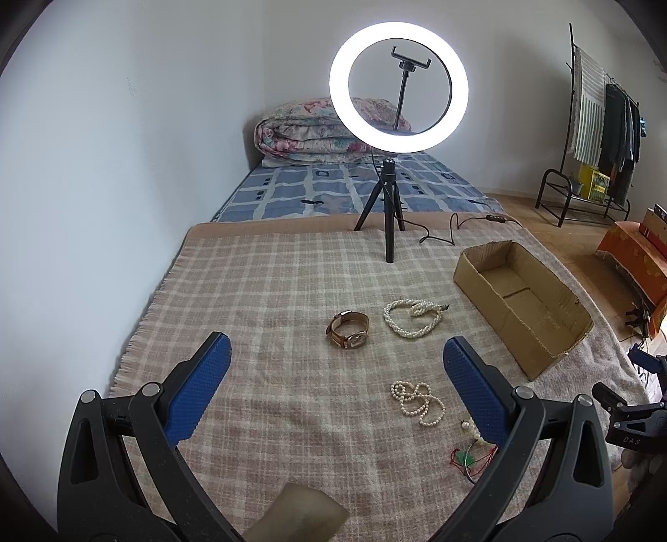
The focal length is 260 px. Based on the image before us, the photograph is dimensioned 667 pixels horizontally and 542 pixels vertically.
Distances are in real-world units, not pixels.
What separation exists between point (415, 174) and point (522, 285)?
2.542ft

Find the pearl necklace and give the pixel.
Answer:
[413, 319]

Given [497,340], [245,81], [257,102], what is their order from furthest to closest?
[257,102], [245,81], [497,340]

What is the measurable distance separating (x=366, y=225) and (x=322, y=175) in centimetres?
48.6

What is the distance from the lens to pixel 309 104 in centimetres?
101.9

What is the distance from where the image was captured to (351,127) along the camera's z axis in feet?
1.35

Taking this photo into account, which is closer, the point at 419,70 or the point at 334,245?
the point at 334,245

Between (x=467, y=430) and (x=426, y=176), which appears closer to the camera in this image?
(x=467, y=430)

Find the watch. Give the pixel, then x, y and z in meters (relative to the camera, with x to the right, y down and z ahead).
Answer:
(348,329), at (0.021, 0.099, 0.376)

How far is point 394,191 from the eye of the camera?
20.48 inches

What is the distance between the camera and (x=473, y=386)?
7.5 cm

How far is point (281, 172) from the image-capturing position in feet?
3.57

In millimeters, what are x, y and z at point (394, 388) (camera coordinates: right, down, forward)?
(76, 159, 292)

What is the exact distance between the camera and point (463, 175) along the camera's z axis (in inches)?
67.99

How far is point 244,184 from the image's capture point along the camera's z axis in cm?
99.7

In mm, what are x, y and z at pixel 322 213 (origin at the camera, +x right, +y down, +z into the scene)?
(-34, -139, 716)

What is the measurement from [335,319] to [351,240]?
0.810ft

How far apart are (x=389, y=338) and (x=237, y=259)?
34.7cm

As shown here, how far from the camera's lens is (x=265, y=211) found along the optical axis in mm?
750
